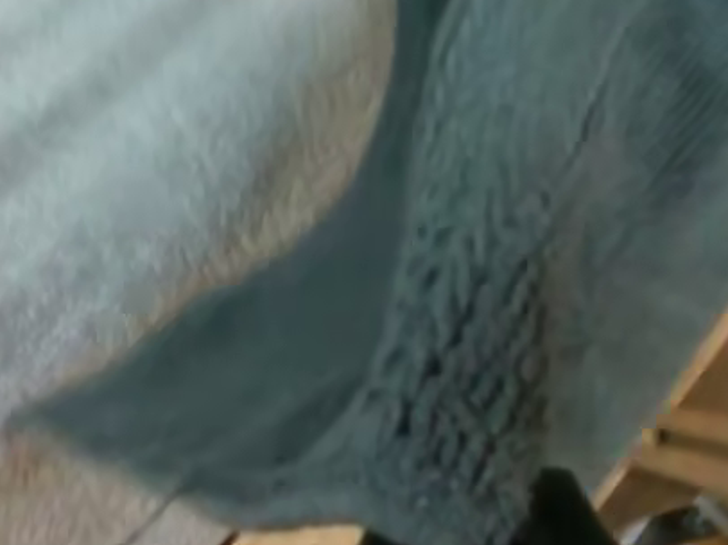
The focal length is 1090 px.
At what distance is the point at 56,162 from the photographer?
0.380 m

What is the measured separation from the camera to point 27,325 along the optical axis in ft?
1.237

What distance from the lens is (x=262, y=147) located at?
39.5 cm

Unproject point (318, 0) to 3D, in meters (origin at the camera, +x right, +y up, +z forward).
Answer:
(-0.017, 0.099, 0.400)

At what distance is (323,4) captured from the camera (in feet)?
1.314

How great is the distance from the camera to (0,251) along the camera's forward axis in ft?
1.232

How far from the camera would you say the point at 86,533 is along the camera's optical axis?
14.94 inches

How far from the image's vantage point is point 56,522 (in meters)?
0.378

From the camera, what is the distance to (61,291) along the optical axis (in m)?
0.379

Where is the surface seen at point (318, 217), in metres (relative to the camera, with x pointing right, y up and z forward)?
(-0.016, 0.020, 0.394)

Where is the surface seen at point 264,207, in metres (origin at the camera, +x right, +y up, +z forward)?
(-0.036, 0.024, 0.394)

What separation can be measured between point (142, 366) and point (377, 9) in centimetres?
15.7

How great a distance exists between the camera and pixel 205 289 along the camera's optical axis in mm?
382

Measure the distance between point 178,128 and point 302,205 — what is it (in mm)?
51

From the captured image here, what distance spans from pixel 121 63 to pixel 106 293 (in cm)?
8.0

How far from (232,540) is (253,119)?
14.9 cm

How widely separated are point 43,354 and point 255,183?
92mm

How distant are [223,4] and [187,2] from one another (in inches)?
0.49
